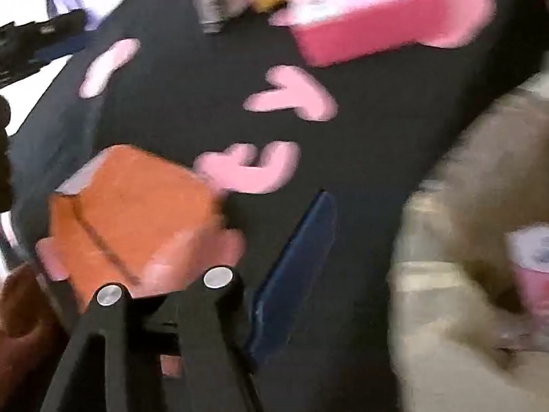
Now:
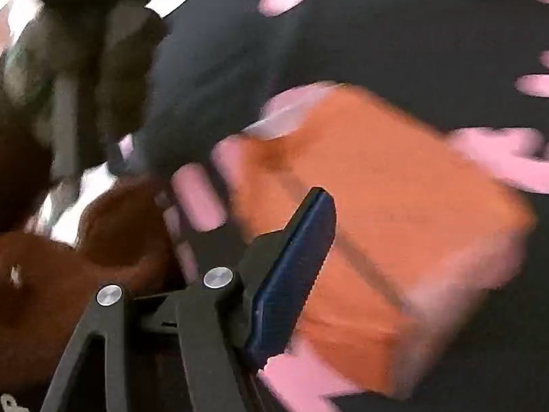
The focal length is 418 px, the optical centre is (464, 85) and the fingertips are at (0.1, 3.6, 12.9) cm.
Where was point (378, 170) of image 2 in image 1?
[133, 201]
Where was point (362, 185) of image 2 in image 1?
[125, 216]
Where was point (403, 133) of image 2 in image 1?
[154, 170]
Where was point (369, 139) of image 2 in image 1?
[130, 181]
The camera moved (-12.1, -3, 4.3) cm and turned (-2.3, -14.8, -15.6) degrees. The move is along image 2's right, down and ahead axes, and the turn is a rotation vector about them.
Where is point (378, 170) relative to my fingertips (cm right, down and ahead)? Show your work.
Same point in image 1: (133, 201)
Lens distortion: too large to triangulate
Estimated depth: about 20.3 cm
Right of the camera: about -4.3 cm
Down from the camera: about 4.3 cm
Offset = (right, down, depth) - fingertips = (-4.3, 4.3, 20.3) - (0.1, 3.6, 12.9) = (-4.4, 0.7, 7.4) cm
Between the fingers? no
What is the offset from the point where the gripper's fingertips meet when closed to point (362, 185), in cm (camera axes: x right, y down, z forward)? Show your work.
Same point in image 1: (125, 216)
Lens distortion: too large to triangulate
Estimated depth: about 19.5 cm
Right of the camera: about -5.0 cm
Down from the camera: about 4.9 cm
Offset = (right, down, depth) - fingertips = (-5.0, 4.9, 19.5) - (0.1, 3.6, 12.9) = (-5.1, 1.3, 6.6) cm
Between the fingers? no
